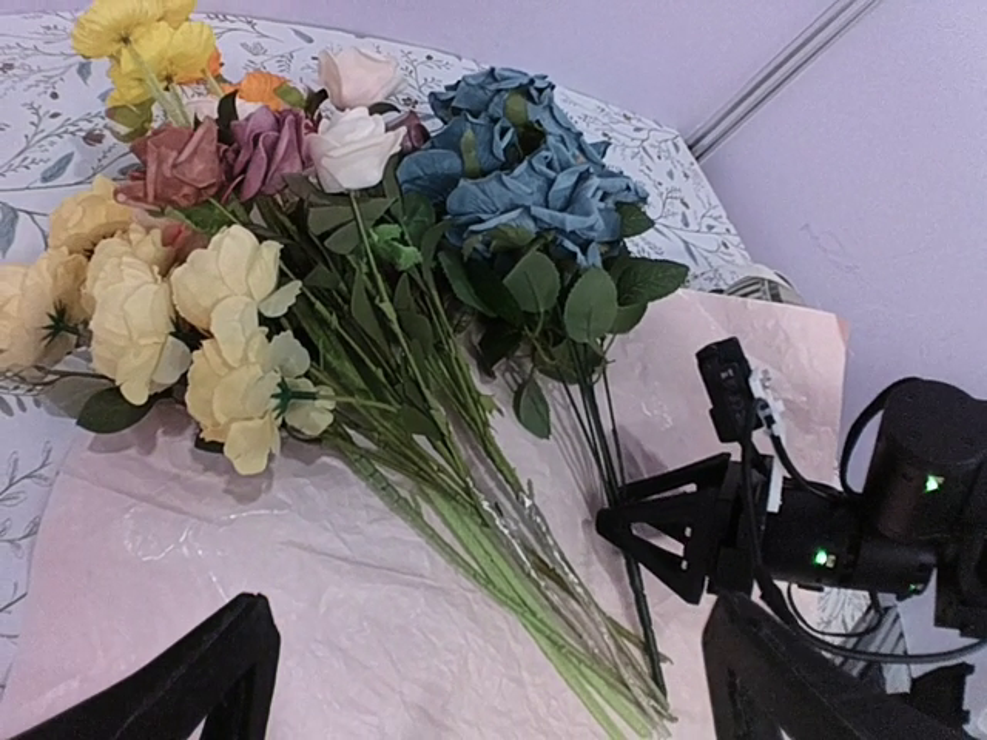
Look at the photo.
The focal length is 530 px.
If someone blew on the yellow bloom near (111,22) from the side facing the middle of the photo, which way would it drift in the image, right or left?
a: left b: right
a
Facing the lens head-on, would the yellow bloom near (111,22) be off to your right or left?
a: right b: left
a
